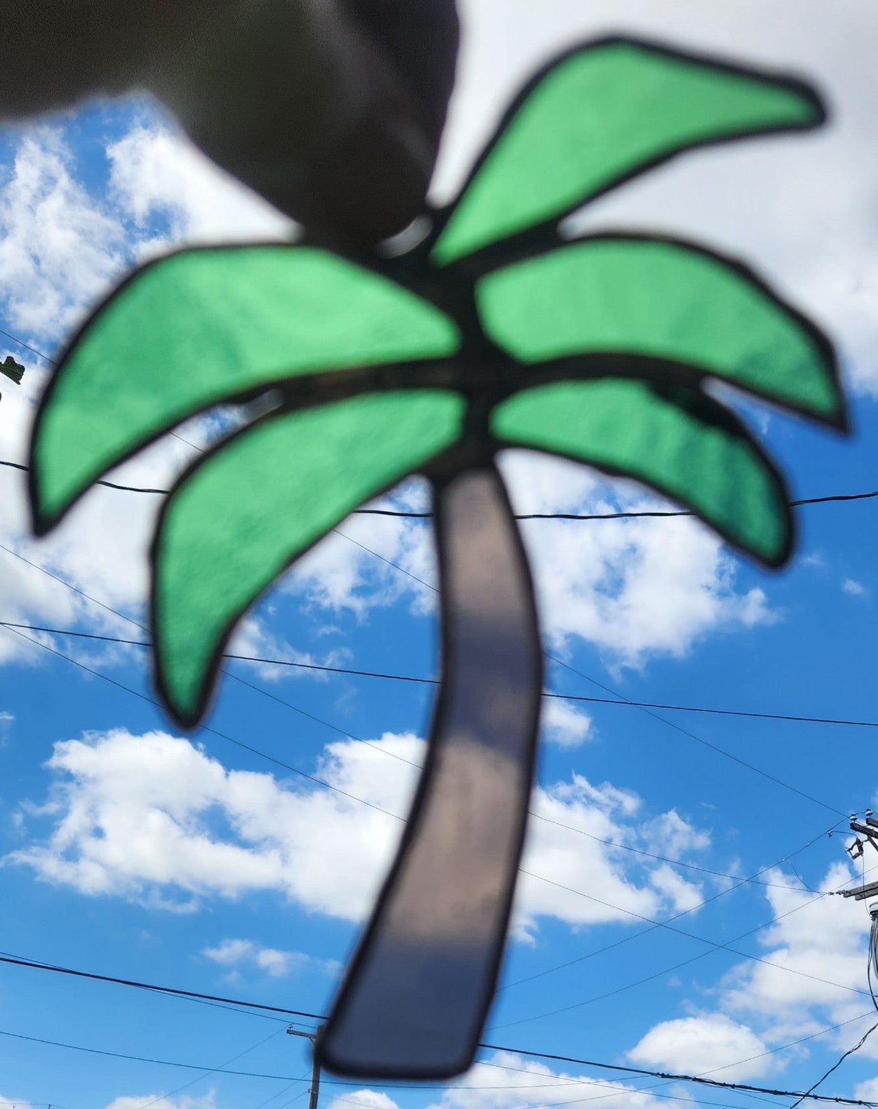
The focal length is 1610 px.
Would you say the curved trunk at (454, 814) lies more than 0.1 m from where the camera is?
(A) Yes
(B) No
(A) Yes
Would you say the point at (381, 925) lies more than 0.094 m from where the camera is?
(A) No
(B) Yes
(B) Yes
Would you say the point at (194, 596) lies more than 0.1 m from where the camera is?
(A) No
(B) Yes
(B) Yes
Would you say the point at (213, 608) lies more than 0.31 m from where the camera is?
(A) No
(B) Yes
(A) No
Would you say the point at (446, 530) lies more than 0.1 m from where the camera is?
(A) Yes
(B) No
(A) Yes
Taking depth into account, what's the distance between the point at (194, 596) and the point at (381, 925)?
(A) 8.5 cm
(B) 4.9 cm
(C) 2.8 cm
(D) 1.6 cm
(B) 4.9 cm
